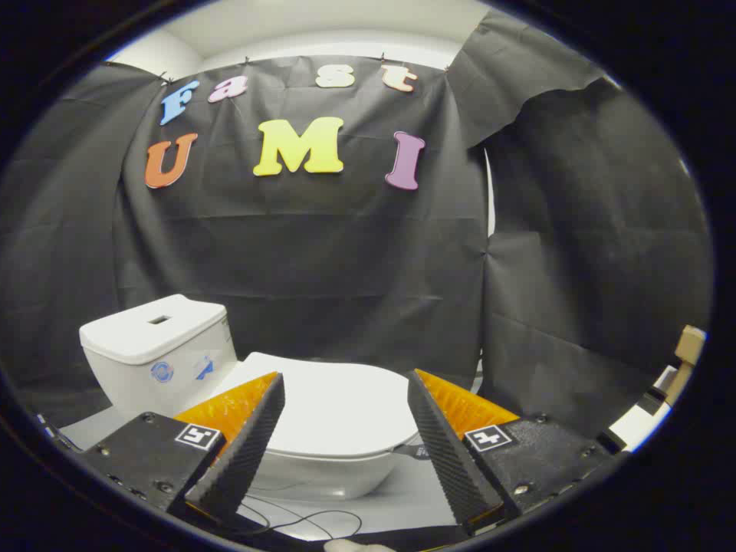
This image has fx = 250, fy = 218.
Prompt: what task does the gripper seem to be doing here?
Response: It seems to be approaching the toilet, maybe to lift the lid.

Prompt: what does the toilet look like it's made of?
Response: White glazed ceramic

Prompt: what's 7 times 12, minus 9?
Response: 75

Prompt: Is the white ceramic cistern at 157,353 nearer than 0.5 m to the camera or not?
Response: yes

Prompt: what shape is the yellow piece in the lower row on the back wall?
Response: It's shaped like a chunky capital letter M.

